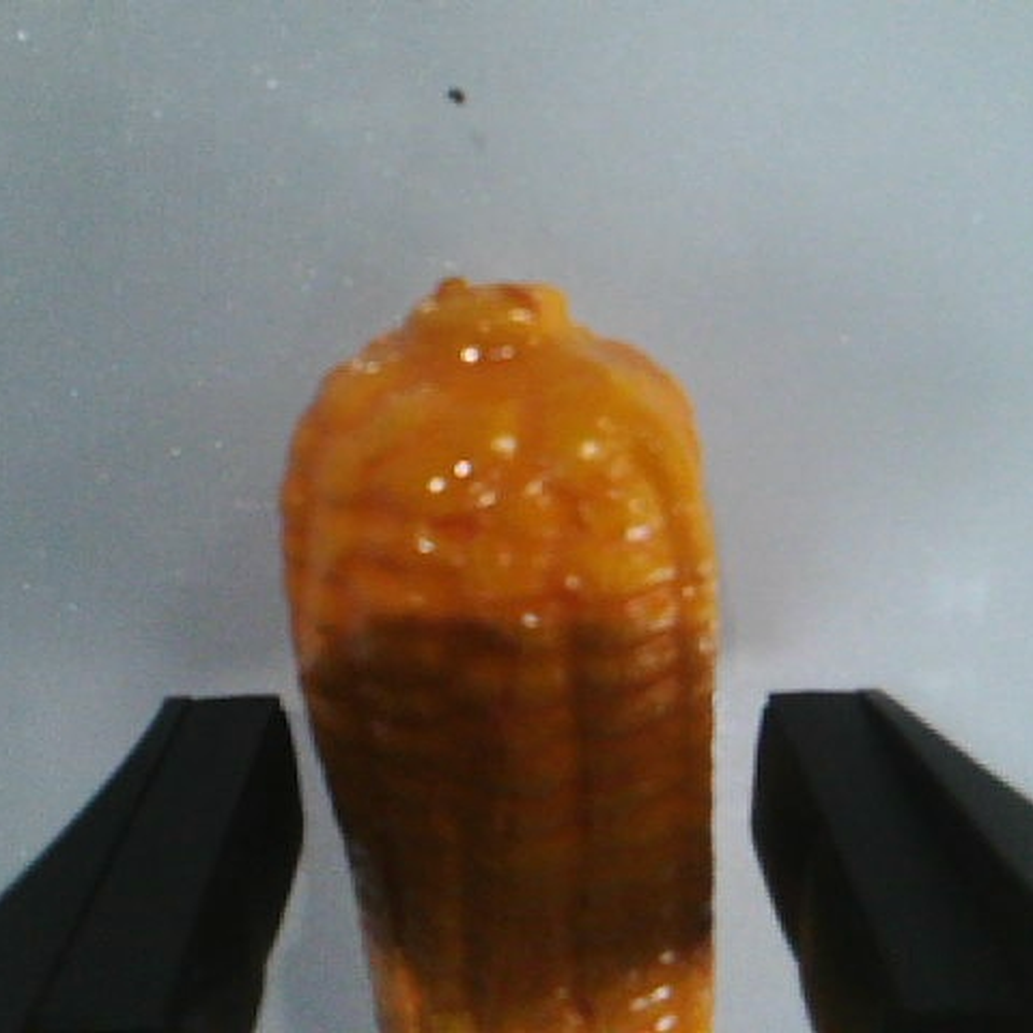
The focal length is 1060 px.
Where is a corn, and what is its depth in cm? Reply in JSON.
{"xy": [500, 539], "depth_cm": 8.9}
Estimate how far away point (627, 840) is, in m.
0.098
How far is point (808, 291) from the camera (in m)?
0.123
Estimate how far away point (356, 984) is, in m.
0.147
